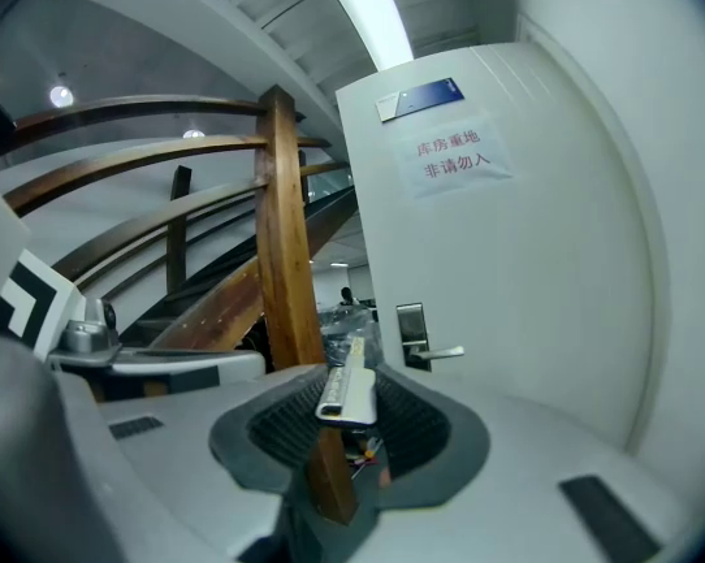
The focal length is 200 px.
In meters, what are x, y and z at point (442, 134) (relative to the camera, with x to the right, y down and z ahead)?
(0.262, -0.419, 0.447)

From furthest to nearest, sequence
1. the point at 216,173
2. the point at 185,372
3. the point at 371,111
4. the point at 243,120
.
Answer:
1. the point at 216,173
2. the point at 243,120
3. the point at 371,111
4. the point at 185,372

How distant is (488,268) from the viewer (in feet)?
1.404

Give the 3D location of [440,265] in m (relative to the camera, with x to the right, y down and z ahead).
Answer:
(0.225, -0.038, 0.477)

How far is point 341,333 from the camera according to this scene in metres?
1.172

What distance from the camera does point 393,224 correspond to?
1.711 ft

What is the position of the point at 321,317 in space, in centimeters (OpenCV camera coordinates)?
(-19.5, 23.5, 124.5)

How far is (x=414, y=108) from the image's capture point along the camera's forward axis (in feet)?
1.544

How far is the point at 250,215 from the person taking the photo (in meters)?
2.150

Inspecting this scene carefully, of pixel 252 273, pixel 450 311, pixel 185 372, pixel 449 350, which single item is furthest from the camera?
pixel 252 273

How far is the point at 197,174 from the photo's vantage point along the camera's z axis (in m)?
1.481

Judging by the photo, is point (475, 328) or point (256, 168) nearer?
point (475, 328)

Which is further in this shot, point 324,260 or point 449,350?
point 324,260

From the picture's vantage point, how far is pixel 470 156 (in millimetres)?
424

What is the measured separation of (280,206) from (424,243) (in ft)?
1.732

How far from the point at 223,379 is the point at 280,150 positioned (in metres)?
0.886

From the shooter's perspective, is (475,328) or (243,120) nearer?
(475,328)

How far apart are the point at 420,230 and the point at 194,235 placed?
6.586 ft

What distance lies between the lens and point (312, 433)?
8.3 centimetres

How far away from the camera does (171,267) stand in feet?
4.198

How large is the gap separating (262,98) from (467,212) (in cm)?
115.1

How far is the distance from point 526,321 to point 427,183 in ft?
1.448

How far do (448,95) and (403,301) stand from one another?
0.655 meters
